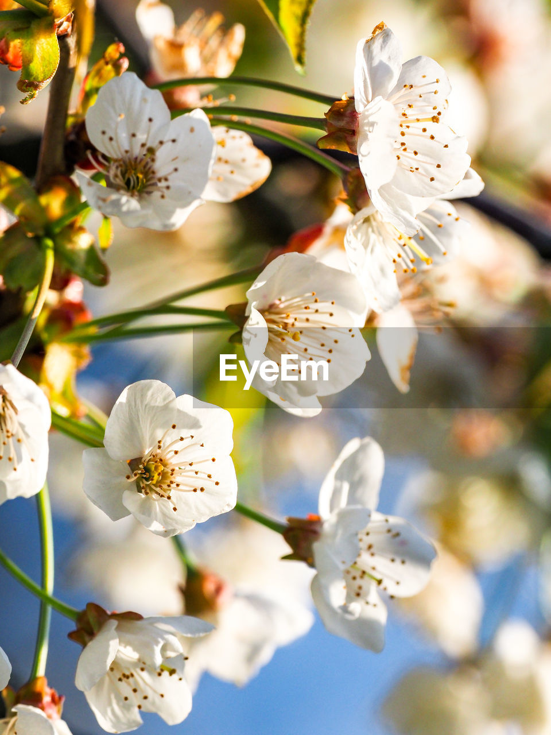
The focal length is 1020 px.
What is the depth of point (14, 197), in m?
0.129
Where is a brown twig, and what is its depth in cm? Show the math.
Location: (57, 113)
Endpoints: (39, 188), (70, 34)
Size in the image = √((70 - 39)² + (188 - 34)²) = 157 px
Physical size ≈ 2.0 cm
Depth = focal length · physical size / size in the image = 1020 · 2.0 / 157 = 13.0 cm
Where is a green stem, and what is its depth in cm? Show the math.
Location: (45, 582)
Endpoints: (41, 674), (46, 483)
Size in the image = √((46 - 41)² + (674 - 483)²) = 191 px
Physical size ≈ 2.6 cm
Depth = focal length · physical size / size in the image = 1020 · 2.6 / 191 = 13.9 cm
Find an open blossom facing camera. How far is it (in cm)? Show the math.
Location: (363, 549)
Endpoints: (359, 438), (367, 648)
Size in the image = √((367 - 359)² + (648 - 438)²) = 210 px
Physical size ≈ 2.9 cm
Depth = focal length · physical size / size in the image = 1020 · 2.9 / 210 = 14.1 cm
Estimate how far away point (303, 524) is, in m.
0.143
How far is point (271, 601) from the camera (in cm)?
18.0
